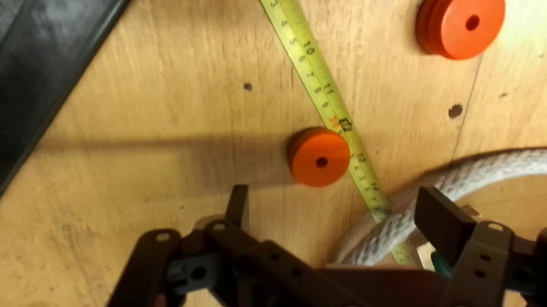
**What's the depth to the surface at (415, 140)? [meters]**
Maybe 0.197 meters.

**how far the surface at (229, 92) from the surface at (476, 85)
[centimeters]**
roughly 14.7 centimeters

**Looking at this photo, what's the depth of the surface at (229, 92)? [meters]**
The depth is 0.161 meters.

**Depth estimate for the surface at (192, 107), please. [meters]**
Estimated at 0.161 meters.

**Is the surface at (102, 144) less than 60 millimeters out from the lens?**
Nope

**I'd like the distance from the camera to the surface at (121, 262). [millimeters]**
Around 193 millimeters.

